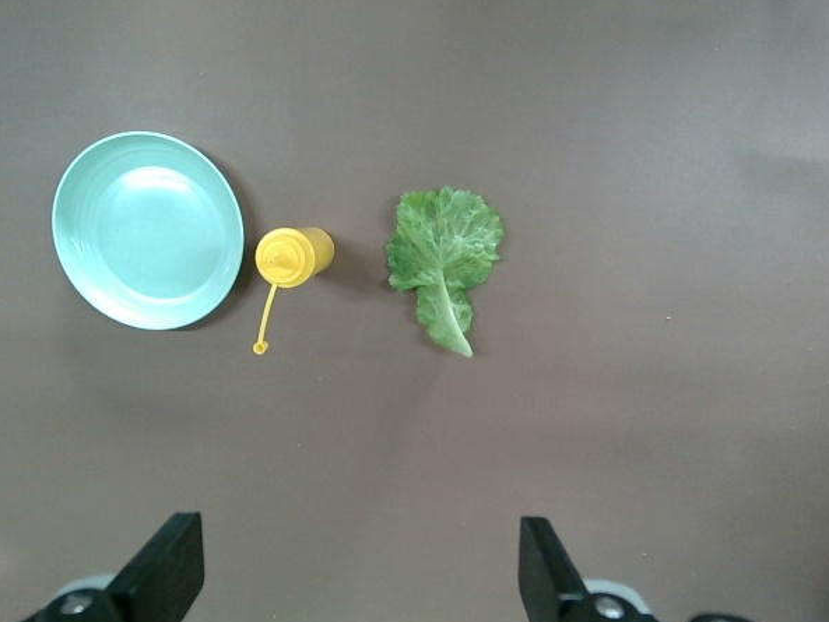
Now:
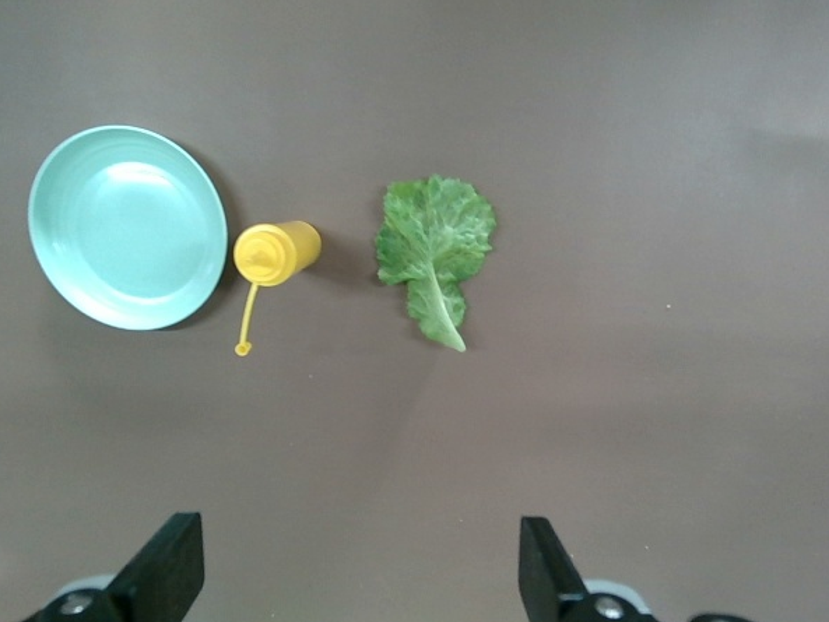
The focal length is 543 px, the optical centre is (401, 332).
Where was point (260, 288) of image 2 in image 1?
[278, 290]
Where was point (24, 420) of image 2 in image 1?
[36, 416]
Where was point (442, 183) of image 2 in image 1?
[453, 195]
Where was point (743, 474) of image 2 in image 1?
[738, 483]
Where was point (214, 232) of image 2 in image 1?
[231, 236]
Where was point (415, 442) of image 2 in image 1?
[421, 445]
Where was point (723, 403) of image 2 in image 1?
[720, 412]
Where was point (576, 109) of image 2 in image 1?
[583, 127]
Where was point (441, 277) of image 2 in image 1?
[449, 284]
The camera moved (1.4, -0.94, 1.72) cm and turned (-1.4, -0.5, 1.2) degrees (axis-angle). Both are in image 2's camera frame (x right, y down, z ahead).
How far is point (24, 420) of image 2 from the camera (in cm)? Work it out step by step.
Same point in image 1: (36, 416)
Lens distortion: small
Without the rotation = (36, 416) rotated by (1.4, 0.5, -1.2) degrees = (46, 410)
Shift in x = 46 − 24 = 22 px
Pixels from centre = 46 − 401 = -355 px
Depth = (focal length × move right − pixels from centre × move ahead) ÷ shift = (543 × 1.4 − (-355) × 1.72) ÷ 22 = (760.2 − (-610.6)) ÷ 22 = 1370.8 ÷ 22 = 62.3 cm
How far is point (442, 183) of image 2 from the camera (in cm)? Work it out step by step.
Same point in image 1: (453, 195)
Lens distortion: small
Without the rotation = (453, 195) rotated by (1.4, 0.5, -1.2) degrees = (455, 180)
Shift in x = 455 − 442 = 13 px
Pixels from centre = 455 − 401 = 54 px
Depth = (focal length × move right − pixels from centre × move ahead) ÷ shift = (543 × 1.4 − 54 × 1.72) ÷ 13 = (760.2 − 92.88) ÷ 13 = 667.32 ÷ 13 = 51.3 cm
